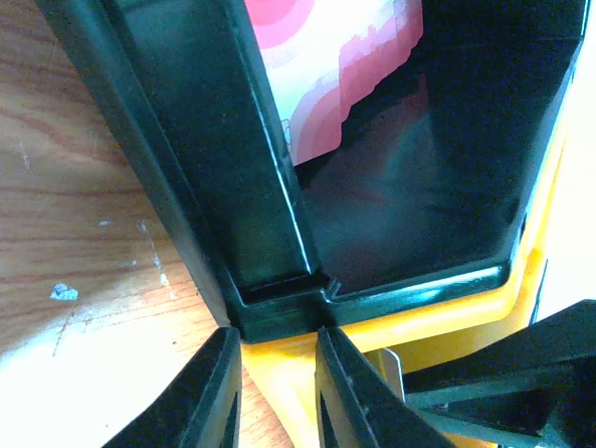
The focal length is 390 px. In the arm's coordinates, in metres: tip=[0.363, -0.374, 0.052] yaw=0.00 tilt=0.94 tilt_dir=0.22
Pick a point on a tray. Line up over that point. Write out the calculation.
Tray: pixel (435, 317)
Going straight down, the gripper lands at: (276, 351)
Error right in the image ≈ 0.021 m
Error up in the image ≈ 0.010 m
Image right, in the arm's axes = (cos(yaw), sin(yaw)) = (cos(0.00), sin(0.00)) = (1.000, 0.000)
Image up, in the arm's axes = (-sin(yaw), cos(yaw)) = (0.000, 1.000)
Move = error right × image right + error up × image up = 0.021 × (1.000, 0.000) + 0.010 × (0.000, 1.000) = (0.021, 0.010) m
New position = tip + move = (0.363, -0.374) + (0.021, 0.010) = (0.384, -0.364) m
Length of the move = √(0.021² + 0.010²) = 0.023 m
Already lined up (within 0.02 m)? 0.023 ≥ 0.02, so no
